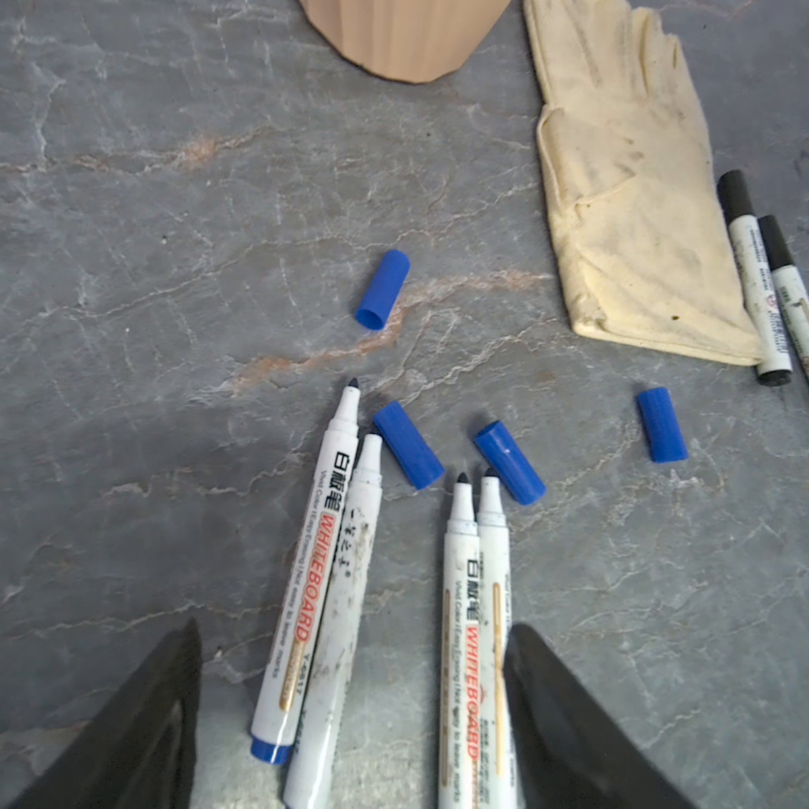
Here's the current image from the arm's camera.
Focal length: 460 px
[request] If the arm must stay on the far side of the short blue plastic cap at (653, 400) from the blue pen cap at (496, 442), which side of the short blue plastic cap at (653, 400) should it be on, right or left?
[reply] Right
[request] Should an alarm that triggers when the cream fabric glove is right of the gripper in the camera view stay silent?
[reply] No
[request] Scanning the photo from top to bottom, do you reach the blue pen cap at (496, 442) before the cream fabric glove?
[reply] No
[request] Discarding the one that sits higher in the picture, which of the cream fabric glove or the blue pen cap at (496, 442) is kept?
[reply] The blue pen cap
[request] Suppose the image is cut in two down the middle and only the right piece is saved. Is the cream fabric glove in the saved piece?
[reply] Yes
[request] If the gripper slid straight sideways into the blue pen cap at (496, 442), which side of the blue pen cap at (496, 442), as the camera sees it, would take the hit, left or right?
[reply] Left
